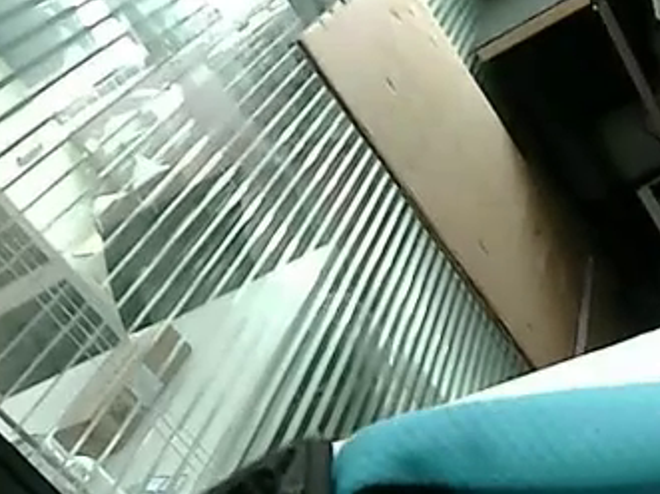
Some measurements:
How far apart, point to point, are pixel (x=266, y=329) and pixel (x=158, y=343), in meters? No need to be exact. Format: JSON Answer: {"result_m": 0.2}
When you look at this photo, can you tell me which of the two, pixel (x=389, y=395) or pixel (x=501, y=76), is positioned farther away from the camera that took it? Format: JSON Answer: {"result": "pixel (x=501, y=76)"}
What depth would a depth sensor at the camera report for pixel (x=292, y=204), in meters? No need to be exact. Format: JSON Answer: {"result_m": 1.3}
Pixel (x=158, y=343) and pixel (x=290, y=194): how much farther off is the second one, in meters? No need to be exact. Format: JSON Answer: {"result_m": 0.3}
Give the depth of pixel (x=164, y=186) relative to the camera. Report lengths in meters. No need to be exact. Format: JSON Answer: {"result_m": 1.1}
How far does pixel (x=266, y=329) lie from the point of view of this shot, in meters? No need to be exact. Format: JSON Answer: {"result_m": 1.1}
For the log: distance between pixel (x=501, y=76) and pixel (x=164, y=186), in meters? No need to be exact. Format: JSON Answer: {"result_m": 1.3}
